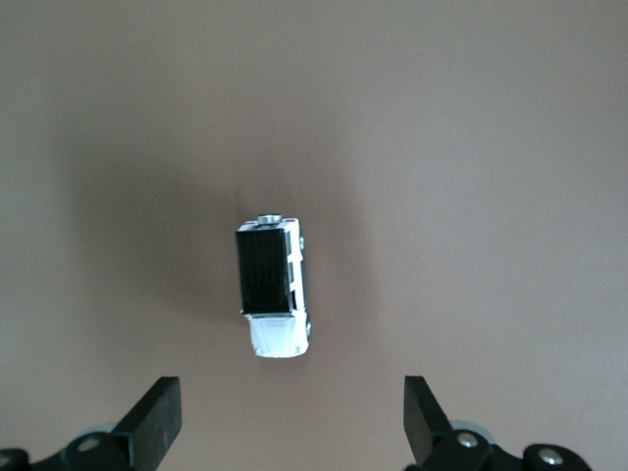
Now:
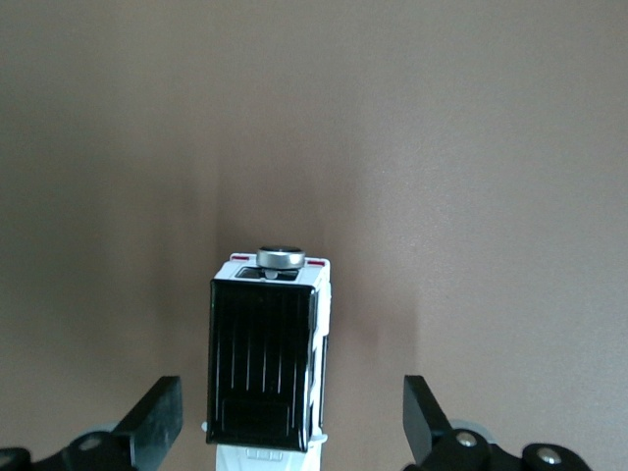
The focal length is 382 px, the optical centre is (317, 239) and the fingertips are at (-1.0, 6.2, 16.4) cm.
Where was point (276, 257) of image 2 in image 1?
[266, 218]
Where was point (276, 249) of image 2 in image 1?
[266, 214]
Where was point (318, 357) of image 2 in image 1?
[296, 268]
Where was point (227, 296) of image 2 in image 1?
[243, 239]
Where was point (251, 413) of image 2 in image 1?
[263, 295]
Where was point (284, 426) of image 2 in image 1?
[278, 299]
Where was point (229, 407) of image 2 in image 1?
[251, 293]
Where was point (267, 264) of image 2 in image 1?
[262, 222]
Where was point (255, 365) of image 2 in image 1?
[261, 270]
